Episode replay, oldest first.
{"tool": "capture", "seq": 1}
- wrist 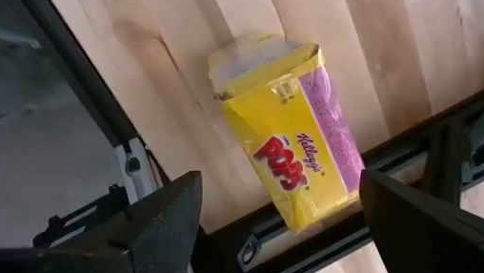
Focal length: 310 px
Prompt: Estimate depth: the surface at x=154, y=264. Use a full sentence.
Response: The camera sees the surface at x=154, y=264 at a depth of 6.9 cm.

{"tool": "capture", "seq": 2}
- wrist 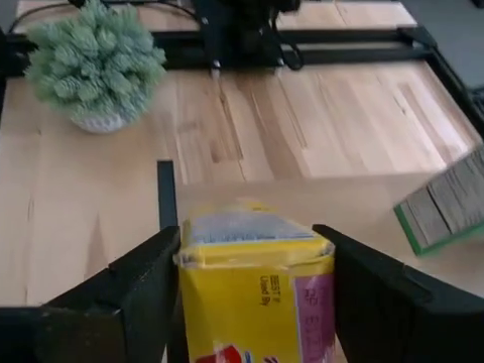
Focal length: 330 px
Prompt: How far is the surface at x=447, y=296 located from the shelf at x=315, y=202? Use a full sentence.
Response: The straight-line distance between the surface at x=447, y=296 and the shelf at x=315, y=202 is 22.2 cm.

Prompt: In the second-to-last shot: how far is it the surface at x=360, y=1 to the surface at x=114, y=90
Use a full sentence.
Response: The surface at x=360, y=1 and the surface at x=114, y=90 sit about 19.1 cm from each other.

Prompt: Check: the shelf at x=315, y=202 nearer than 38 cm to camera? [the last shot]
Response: Yes.

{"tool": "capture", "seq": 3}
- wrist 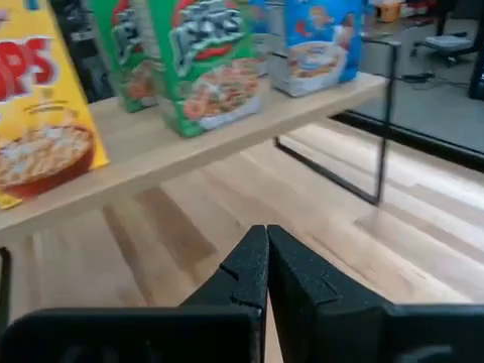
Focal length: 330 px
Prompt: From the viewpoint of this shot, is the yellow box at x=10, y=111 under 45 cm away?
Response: Yes.

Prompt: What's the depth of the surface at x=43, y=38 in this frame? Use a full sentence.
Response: The surface at x=43, y=38 sits 19.2 cm from the camera.

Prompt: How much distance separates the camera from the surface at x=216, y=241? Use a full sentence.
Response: The surface at x=216, y=241 is at a depth of 36.4 cm.

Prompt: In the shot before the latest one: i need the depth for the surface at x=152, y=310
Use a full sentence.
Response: The range from the camera to the surface at x=152, y=310 is 7.3 cm.

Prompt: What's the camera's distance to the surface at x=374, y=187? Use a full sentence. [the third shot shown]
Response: The surface at x=374, y=187 appears at a camera distance of 41.2 cm.

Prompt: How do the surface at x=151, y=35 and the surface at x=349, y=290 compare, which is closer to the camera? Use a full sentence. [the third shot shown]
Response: For the surface at x=151, y=35 versus the surface at x=349, y=290, closer to the camera is the surface at x=349, y=290.

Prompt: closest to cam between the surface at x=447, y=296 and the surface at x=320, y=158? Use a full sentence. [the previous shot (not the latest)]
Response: Of the two, the surface at x=447, y=296 and the surface at x=320, y=158, the one nearest the camera is the surface at x=447, y=296.

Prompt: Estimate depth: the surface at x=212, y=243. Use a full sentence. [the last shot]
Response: The surface at x=212, y=243 appears at a camera distance of 36.3 cm.

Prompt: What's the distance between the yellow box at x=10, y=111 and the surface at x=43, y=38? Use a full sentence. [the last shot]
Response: The direct distance between the yellow box at x=10, y=111 and the surface at x=43, y=38 works out to 4.8 cm.

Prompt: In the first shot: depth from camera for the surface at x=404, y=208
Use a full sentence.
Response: Measured from the camera, the surface at x=404, y=208 is 7.8 cm away.

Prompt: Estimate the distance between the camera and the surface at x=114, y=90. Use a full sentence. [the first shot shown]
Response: Relative to the camera, the surface at x=114, y=90 sits at a depth of 22.1 cm.

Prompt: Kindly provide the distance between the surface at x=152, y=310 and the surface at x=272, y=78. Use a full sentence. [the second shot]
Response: From the surface at x=152, y=310 to the surface at x=272, y=78 it is 51.4 cm.

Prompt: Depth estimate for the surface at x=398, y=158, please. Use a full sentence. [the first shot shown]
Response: From the lens, the surface at x=398, y=158 is about 25.4 cm away.

